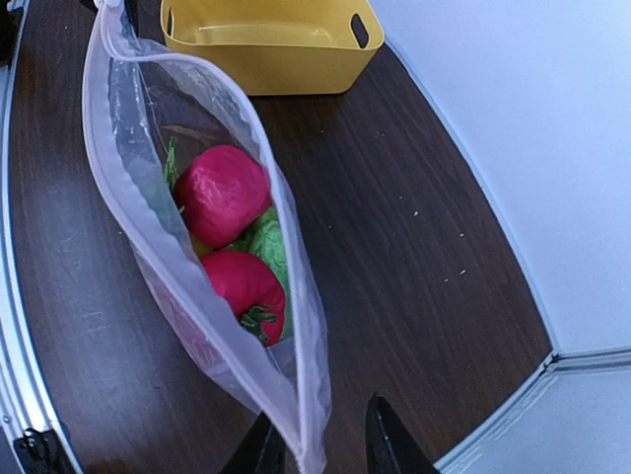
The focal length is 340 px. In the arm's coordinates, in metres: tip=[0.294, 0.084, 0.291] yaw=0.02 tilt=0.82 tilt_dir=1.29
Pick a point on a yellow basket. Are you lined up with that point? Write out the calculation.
Yellow basket: at (279, 46)
Spot straight below the gripper: (247, 371)
Gap right in the image ≈ -0.002 m
Gap up in the image ≈ 0.360 m
Image right, in the arm's axes = (cos(yaw), sin(yaw)) = (cos(0.02), sin(0.02)) = (1.000, 0.020)
Image up, in the arm's axes = (-sin(yaw), cos(yaw)) = (-0.020, 1.000)
Move = gap right * image right + gap up * image up = -0.002 * (1.000, 0.020) + 0.360 * (-0.020, 1.000) = (-0.009, 0.360) m
Goal = tip + move = (0.294, 0.084) + (-0.009, 0.360) = (0.285, 0.444) m
Distance to move = sqrt((-0.009)^2 + 0.360^2) = 0.360 m
Lined up (within 0.02 m)? 0.360 >= 0.02, so no
